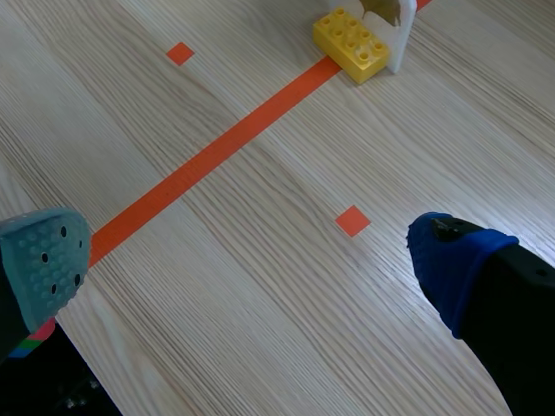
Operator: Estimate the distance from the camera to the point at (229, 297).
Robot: Around 281 mm.
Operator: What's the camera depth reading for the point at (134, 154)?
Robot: Around 324 mm.
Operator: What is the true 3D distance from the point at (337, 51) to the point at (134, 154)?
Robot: Just about 191 mm.
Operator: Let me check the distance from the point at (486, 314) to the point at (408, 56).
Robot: Just about 320 mm.
